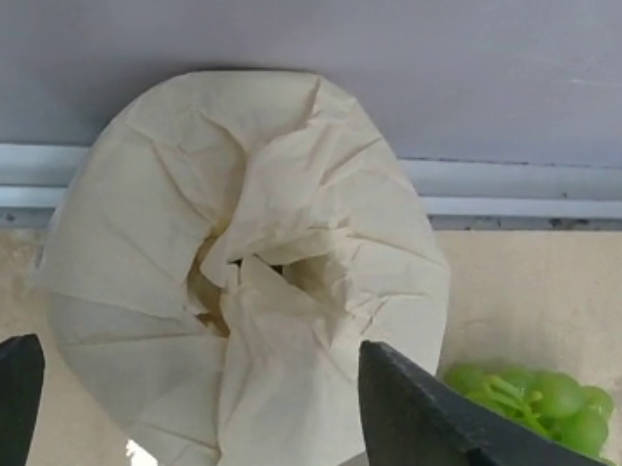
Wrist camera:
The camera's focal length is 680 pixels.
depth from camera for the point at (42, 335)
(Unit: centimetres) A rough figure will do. 26
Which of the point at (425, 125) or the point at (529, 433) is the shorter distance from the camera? point at (529, 433)
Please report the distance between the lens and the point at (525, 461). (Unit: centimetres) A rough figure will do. 9
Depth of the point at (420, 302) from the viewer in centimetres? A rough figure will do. 20
